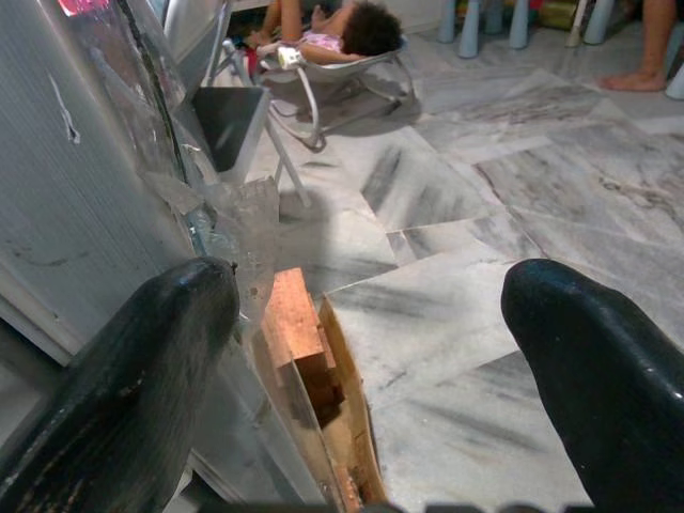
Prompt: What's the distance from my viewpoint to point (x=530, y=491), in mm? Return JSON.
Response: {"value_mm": 721}

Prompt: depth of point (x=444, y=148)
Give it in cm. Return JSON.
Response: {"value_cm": 141.6}

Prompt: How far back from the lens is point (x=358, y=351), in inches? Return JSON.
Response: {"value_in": 36.2}

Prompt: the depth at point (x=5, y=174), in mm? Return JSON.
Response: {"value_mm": 76}

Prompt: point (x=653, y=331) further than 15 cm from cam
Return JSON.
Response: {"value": false}

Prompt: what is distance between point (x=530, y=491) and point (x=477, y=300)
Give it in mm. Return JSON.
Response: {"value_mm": 392}

